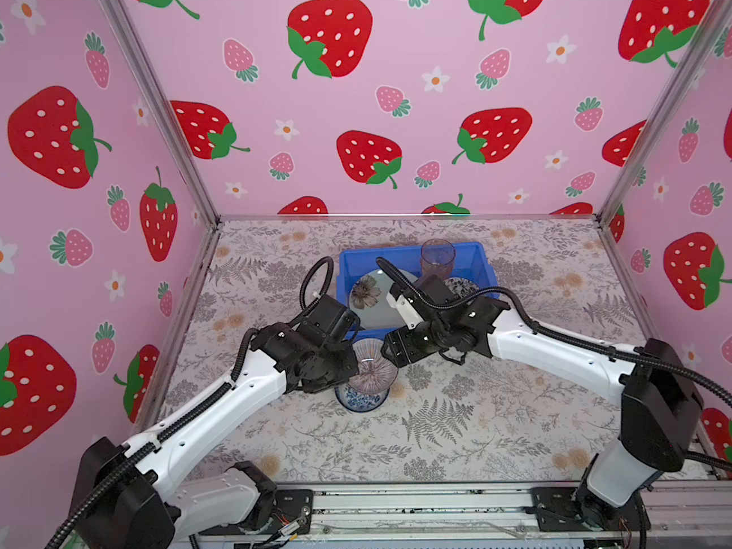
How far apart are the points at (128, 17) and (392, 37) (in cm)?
53.7
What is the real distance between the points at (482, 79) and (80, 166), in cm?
84.3
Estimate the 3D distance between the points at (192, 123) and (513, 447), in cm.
105.2
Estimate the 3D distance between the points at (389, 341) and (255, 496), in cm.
32.1
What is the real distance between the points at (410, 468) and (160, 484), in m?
0.513
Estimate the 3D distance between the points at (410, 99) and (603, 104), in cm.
47.3
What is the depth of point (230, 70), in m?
0.933
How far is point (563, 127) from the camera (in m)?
1.063
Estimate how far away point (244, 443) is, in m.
0.837
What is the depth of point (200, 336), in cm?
99.7
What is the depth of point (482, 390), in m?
0.908
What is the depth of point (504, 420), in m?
0.866
